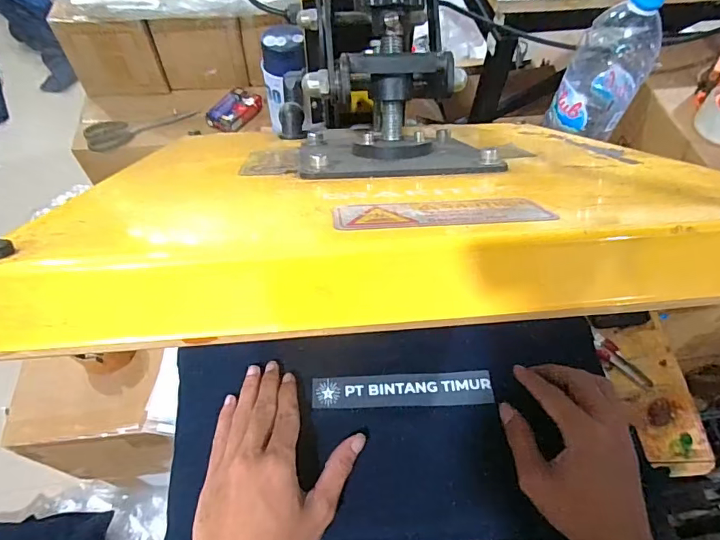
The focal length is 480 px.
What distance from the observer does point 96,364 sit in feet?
2.192

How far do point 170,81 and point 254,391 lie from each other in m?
0.704

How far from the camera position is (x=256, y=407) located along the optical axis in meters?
0.401

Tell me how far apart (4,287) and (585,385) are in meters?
0.391

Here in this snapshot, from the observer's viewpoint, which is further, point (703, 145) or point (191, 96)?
point (191, 96)

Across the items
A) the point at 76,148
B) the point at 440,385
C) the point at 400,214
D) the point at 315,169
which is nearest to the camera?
the point at 400,214

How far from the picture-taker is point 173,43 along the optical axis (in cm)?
84.2

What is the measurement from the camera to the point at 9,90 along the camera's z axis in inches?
62.52

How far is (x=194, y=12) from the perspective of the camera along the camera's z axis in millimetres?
771

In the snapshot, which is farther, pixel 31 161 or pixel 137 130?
pixel 31 161

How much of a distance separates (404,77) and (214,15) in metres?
0.611

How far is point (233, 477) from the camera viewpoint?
1.156ft

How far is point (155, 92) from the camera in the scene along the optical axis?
0.905 metres

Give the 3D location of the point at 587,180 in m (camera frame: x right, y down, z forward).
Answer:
(0.132, -0.051, 0.274)

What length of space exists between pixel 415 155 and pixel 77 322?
0.236 metres

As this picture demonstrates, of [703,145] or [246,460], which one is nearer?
[246,460]

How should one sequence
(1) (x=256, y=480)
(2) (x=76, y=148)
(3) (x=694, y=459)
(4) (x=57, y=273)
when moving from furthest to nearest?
1. (2) (x=76, y=148)
2. (3) (x=694, y=459)
3. (1) (x=256, y=480)
4. (4) (x=57, y=273)

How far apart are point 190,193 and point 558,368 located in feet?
1.094

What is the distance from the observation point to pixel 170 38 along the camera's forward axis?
0.834 meters

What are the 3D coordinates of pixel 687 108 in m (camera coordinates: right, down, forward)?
(0.497, -0.244, 0.719)

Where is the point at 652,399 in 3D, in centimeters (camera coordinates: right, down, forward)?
(35.2, 15.6, 56.9)

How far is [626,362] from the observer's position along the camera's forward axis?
59.9cm

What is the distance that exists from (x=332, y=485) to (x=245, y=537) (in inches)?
2.82
